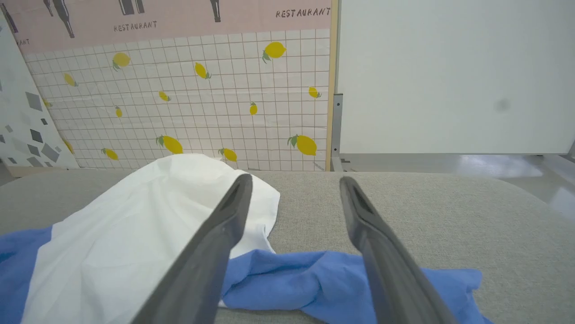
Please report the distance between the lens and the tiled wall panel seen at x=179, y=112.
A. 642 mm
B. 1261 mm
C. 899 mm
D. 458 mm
C

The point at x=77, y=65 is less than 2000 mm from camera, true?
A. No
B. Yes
B

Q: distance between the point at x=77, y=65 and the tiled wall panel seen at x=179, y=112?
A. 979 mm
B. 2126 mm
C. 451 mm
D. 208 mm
C

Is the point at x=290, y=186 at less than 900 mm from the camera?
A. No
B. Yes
B

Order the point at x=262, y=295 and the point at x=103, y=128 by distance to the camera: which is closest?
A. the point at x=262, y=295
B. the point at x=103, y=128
A

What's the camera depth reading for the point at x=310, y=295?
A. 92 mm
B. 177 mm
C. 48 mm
B

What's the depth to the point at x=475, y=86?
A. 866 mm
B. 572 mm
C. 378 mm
A

